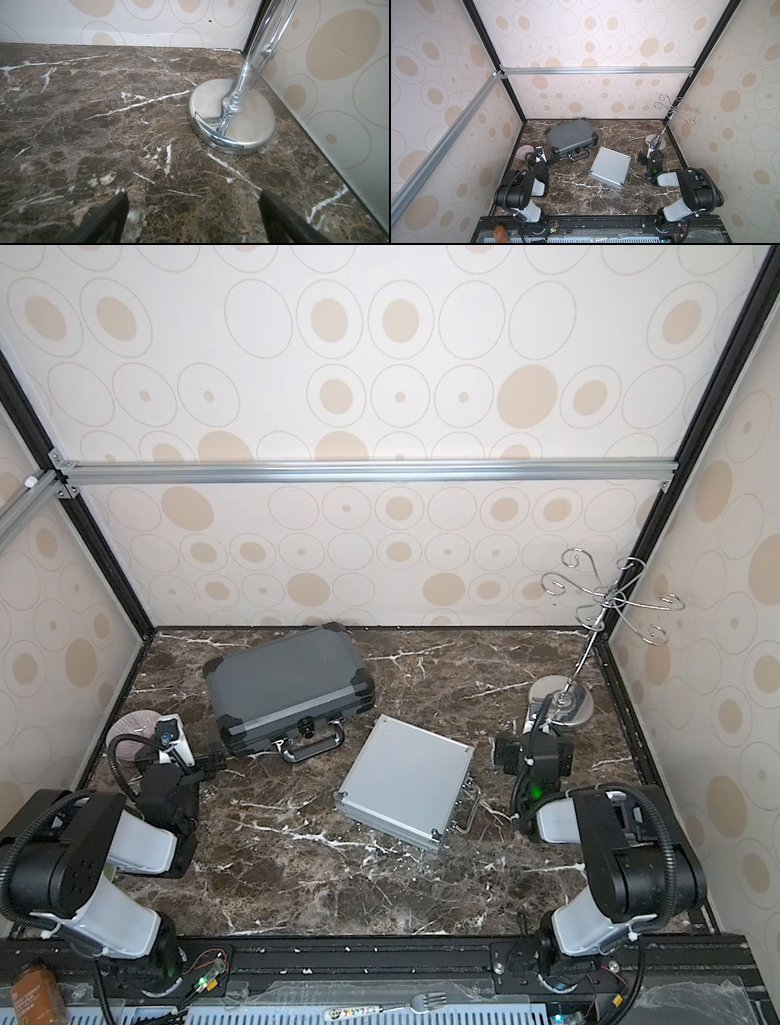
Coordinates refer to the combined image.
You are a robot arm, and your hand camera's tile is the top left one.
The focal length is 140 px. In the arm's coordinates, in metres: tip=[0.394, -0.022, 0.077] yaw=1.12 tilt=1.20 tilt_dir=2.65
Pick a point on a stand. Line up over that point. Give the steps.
Stand: pixel (248, 126)
Going straight down, the gripper lands at: (187, 216)
Gap right in the picture ≈ 0.085 m
Gap up in the picture ≈ 0.104 m
Picture right, in the arm's axes = (cos(yaw), sin(yaw)) = (cos(1.12), sin(1.12)) = (0.436, 0.900)
Picture up, in the arm's axes = (-sin(yaw), cos(yaw)) = (-0.900, 0.436)
Move = gap right · picture right + gap up · picture up = 0.085 · (0.436, 0.900) + 0.104 · (-0.900, 0.436) = (-0.057, 0.122) m
New position = tip + move = (0.394, -0.022) + (-0.057, 0.122) = (0.337, 0.100) m
Length of the move = √((-0.057)² + 0.122²) = 0.135 m
Lined up before moving (within 0.02 m)? 0.135 ≥ 0.02, so no
